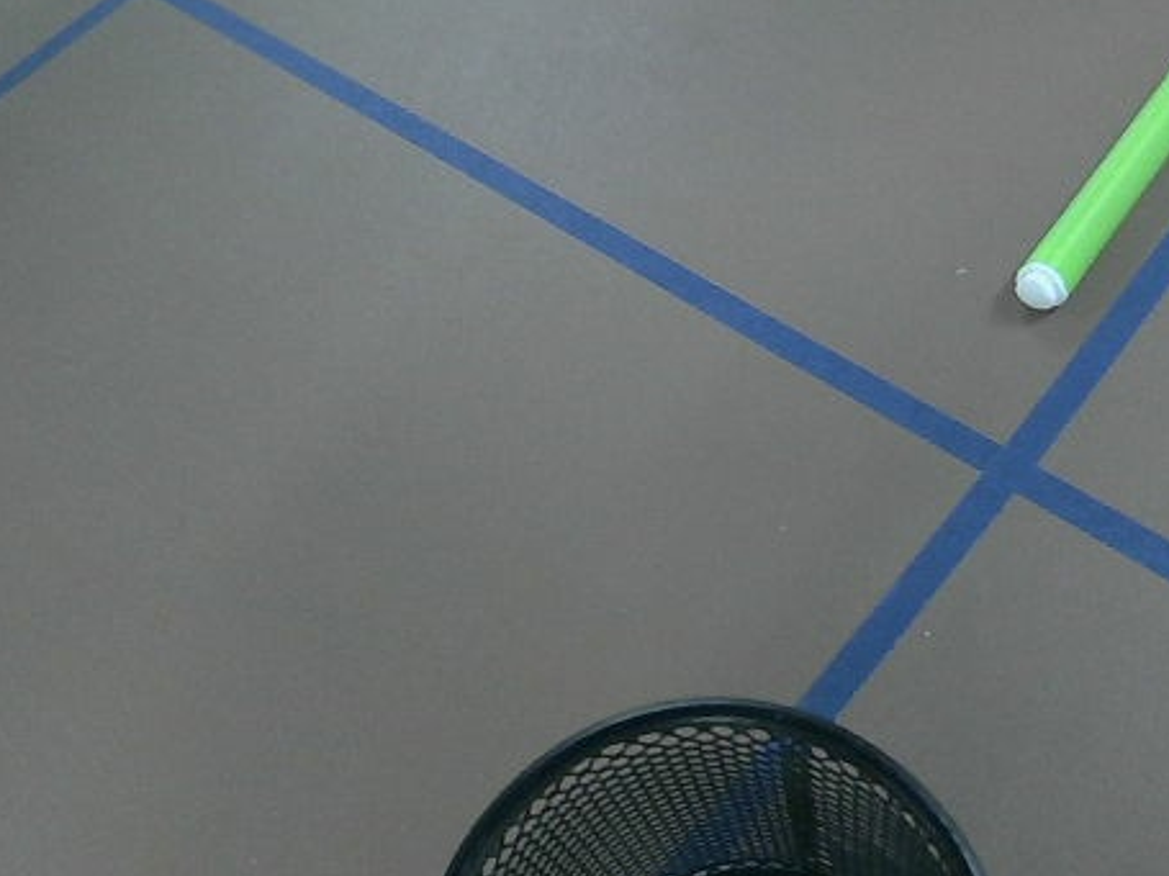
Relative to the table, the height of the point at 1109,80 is 0.0 cm.
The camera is 28.3 cm above the table.
